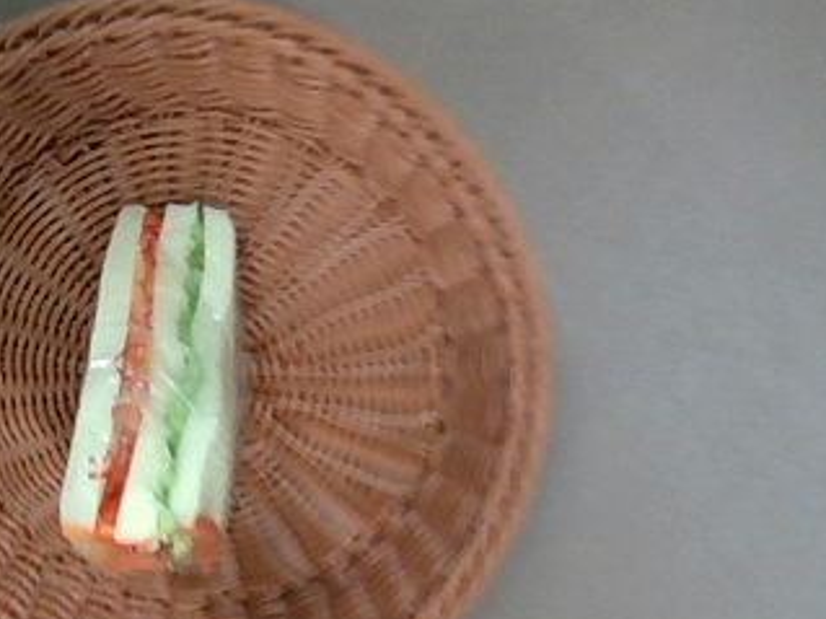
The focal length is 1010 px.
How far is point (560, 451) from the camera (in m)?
0.44
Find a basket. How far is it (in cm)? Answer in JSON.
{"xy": [392, 304], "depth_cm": 41.9}
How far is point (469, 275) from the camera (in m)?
0.40
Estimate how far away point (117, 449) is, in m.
0.34
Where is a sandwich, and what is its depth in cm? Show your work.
Pixel: (148, 464)
Edges: (85, 380), (234, 398)
Size in the image = √((234 - 85)² + (398 - 380)²) = 150 px
True size ≈ 5.2 cm
Depth = focal length · true size / size in the image = 1010 · 5.2 / 150 = 35.0 cm
